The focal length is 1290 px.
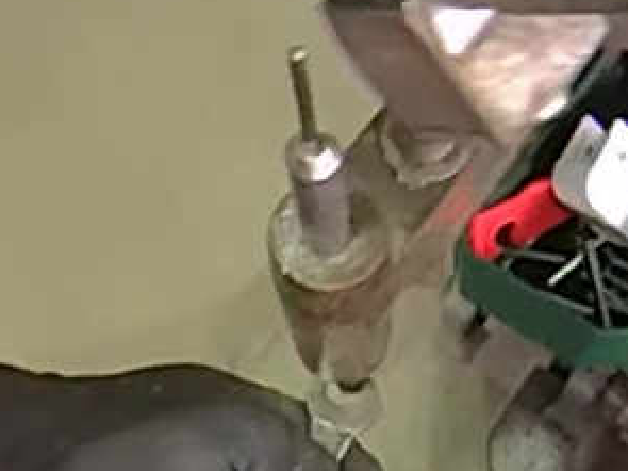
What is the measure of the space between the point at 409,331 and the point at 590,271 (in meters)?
0.68

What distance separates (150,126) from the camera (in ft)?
6.90

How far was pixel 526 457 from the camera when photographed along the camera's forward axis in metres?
1.21

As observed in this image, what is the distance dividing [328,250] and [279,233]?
0.02 metres

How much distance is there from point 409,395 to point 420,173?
773 mm

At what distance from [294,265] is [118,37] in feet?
5.72

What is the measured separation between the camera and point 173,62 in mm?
2084

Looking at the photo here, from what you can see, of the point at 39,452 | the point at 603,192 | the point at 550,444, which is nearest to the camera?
the point at 39,452

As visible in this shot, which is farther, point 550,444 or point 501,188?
point 550,444

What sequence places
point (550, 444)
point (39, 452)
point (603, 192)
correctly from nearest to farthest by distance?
point (39, 452) < point (603, 192) < point (550, 444)

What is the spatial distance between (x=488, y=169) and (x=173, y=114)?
1.65 metres

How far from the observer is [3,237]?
211.9 centimetres

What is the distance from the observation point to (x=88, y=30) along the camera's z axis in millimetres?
2093

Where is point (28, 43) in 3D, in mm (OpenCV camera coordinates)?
(-443, -300, 2102)

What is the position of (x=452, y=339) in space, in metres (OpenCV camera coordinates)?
(0.129, 0.097, 1.188)

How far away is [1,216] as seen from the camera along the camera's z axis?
211.8 cm

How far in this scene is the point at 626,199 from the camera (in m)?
0.49

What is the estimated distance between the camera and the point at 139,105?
2102 mm

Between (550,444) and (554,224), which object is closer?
(554,224)

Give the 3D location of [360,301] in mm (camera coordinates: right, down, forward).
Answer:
(16, 22, 425)

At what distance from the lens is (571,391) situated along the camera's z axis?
1.17 meters

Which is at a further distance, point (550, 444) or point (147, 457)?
point (550, 444)

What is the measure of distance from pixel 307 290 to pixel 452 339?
793mm
